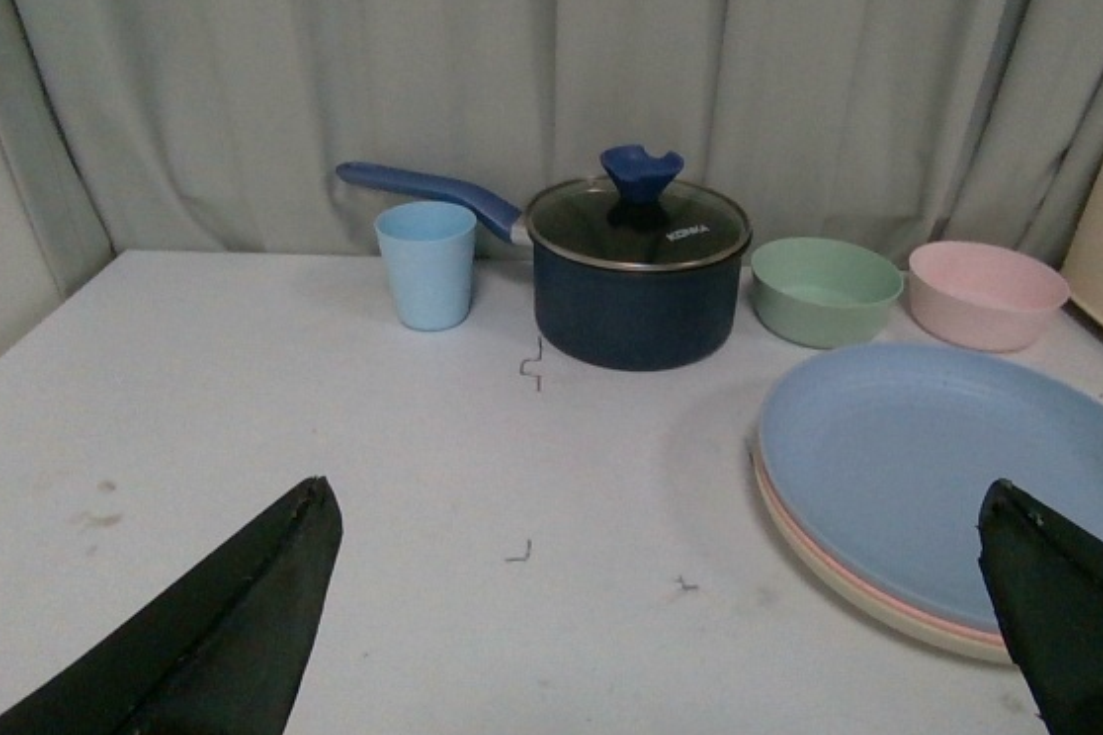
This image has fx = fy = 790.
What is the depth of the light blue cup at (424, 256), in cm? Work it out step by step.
Real span ≈ 10.2 cm
Edge pixels: (424, 202), (424, 330)
Apparent span = 330 − 202 = 128 px
Distance = focal length × real span / apparent span = 790 × 10.2 / 128 = 63.0 cm
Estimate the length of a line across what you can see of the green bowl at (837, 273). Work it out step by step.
Real span ≈ 11.3 cm
Edge pixels: (752, 292), (900, 292)
Apparent span = 900 − 752 = 148 px
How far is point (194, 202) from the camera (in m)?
0.69
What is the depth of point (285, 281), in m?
0.68
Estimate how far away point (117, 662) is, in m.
0.07
